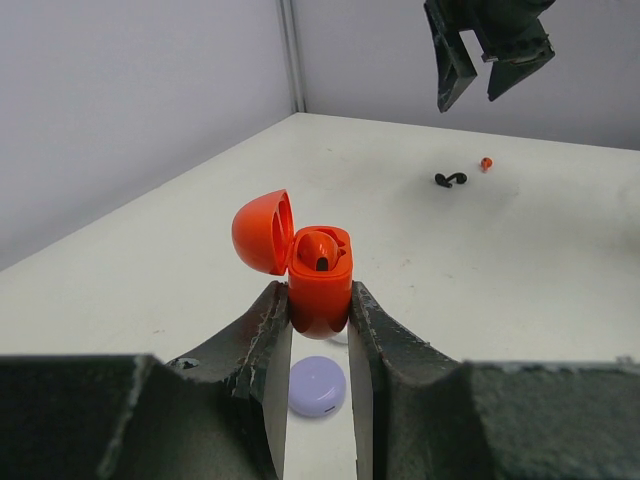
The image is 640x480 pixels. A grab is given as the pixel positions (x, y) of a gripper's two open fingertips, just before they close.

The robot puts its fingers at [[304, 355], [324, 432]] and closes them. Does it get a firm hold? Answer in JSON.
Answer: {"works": true}

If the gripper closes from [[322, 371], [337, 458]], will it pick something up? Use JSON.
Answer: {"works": false, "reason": "finger_hits_object"}

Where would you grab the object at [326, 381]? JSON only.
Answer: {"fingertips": [[285, 391], [358, 386]]}

